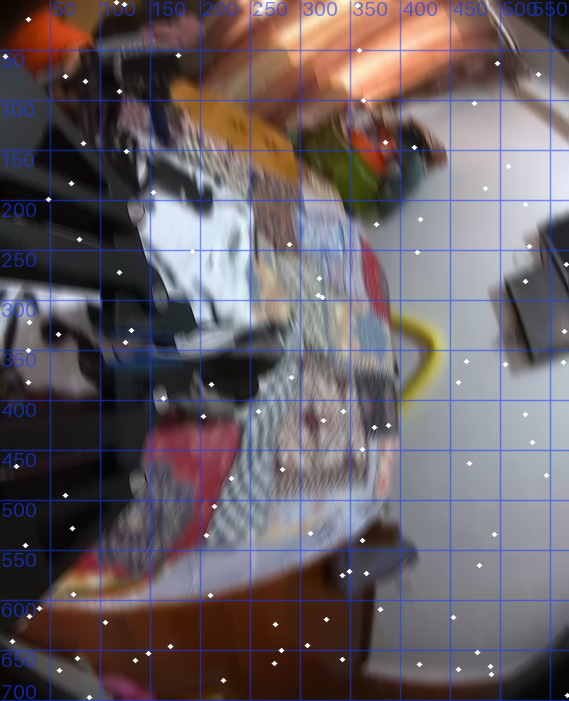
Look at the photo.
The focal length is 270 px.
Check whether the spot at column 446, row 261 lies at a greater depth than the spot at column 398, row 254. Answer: No
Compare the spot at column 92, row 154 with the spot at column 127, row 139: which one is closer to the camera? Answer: spot at column 92, row 154
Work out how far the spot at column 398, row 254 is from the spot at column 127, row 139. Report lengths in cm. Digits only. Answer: 153.3
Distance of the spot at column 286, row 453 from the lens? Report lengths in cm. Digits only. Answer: 36.3
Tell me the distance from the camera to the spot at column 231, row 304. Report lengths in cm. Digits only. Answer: 30.2
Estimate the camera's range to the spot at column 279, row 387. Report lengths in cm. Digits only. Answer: 32.1
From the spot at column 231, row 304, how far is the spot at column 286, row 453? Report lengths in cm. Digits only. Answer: 22.0
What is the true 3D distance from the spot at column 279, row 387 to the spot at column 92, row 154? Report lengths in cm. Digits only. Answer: 29.9
